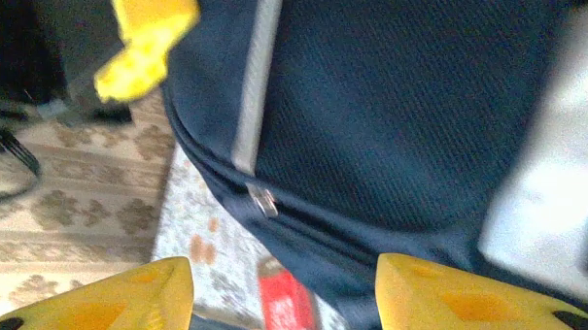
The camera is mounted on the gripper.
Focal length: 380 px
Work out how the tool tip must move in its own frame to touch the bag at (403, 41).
Right by 44 mm / up by 42 mm / forward by 67 mm.
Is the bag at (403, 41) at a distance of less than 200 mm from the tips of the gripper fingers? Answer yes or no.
Yes.
